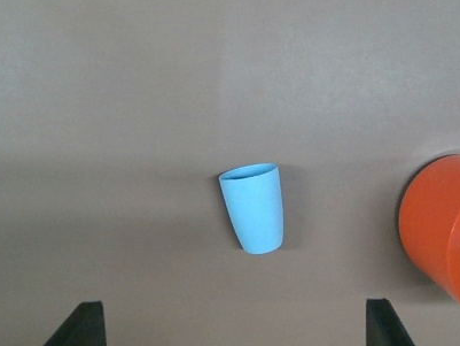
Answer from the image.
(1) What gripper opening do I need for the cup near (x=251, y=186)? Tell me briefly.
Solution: About 0.070m.
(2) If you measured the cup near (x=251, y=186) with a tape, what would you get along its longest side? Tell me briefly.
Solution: Roughly 0.118m at its longest.
